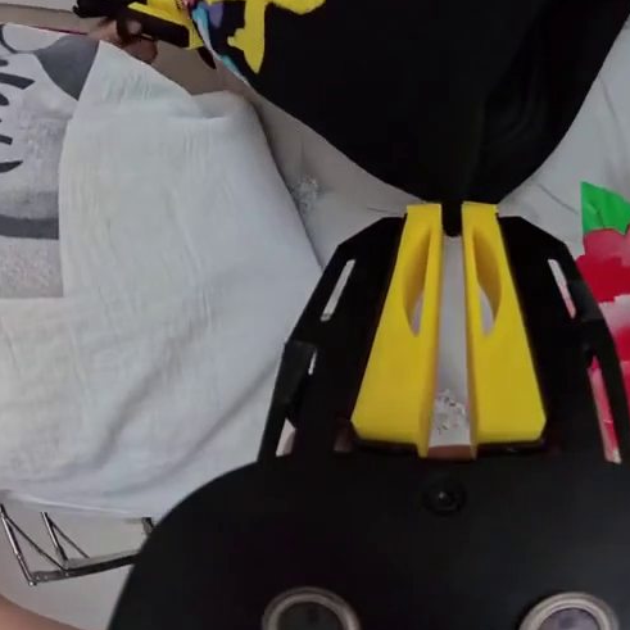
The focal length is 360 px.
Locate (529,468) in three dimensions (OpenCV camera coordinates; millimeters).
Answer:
(31, 26, 48)

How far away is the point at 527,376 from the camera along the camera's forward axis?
0.063 metres

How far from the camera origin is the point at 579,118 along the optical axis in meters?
0.116

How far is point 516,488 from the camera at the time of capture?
1.85 inches

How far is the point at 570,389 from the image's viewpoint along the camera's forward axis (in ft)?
0.192

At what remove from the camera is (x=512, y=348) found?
67 millimetres

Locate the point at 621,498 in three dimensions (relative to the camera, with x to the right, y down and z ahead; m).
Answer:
(0.042, 0.032, 0.039)

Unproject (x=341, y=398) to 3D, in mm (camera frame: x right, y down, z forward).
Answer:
(5, 17, 73)

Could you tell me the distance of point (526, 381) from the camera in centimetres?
6.2

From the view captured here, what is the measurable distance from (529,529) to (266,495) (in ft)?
0.131

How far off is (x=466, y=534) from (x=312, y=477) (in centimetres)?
2.5

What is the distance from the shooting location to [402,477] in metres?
0.054

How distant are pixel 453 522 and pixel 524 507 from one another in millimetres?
11

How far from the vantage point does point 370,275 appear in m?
0.092

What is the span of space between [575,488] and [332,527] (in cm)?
3.6

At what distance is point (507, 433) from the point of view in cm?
5.8
